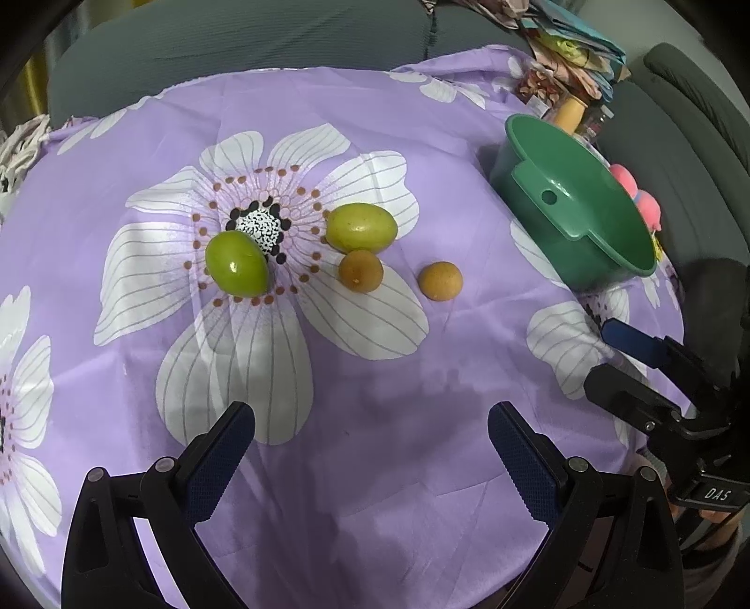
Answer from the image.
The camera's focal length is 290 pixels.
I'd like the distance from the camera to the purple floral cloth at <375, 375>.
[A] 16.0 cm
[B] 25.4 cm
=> [A] 16.0 cm
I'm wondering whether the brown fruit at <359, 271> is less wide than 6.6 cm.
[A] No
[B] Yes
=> [B] Yes
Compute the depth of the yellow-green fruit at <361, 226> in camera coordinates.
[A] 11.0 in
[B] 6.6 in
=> [B] 6.6 in
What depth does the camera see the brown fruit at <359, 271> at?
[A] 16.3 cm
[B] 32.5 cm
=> [A] 16.3 cm
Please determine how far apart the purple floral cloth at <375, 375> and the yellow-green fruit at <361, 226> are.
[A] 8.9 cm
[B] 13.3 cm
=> [A] 8.9 cm
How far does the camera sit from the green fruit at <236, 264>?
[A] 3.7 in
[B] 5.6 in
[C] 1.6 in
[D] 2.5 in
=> [B] 5.6 in
